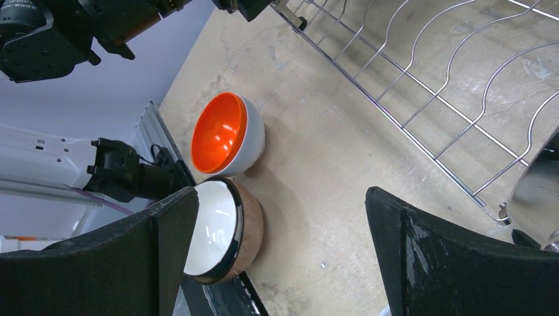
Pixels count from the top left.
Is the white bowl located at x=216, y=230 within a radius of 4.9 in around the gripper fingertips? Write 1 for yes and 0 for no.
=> 0
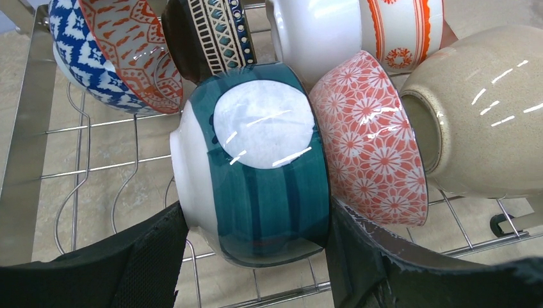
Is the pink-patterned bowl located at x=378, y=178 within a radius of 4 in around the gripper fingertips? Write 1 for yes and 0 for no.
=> 1
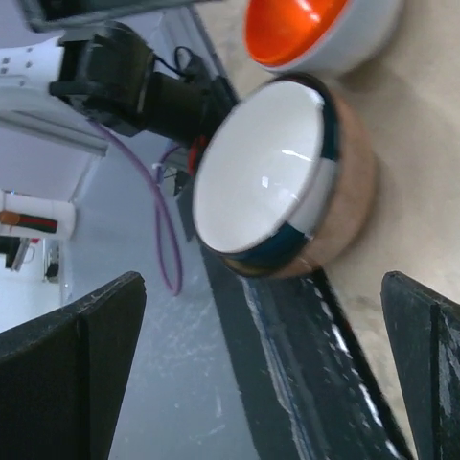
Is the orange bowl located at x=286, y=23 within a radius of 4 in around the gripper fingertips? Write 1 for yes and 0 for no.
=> 0
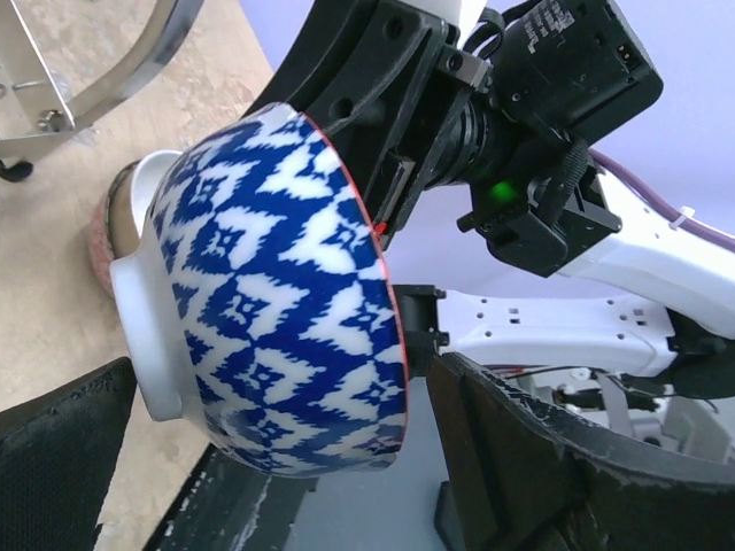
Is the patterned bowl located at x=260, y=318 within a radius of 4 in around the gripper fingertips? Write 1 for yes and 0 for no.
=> 1
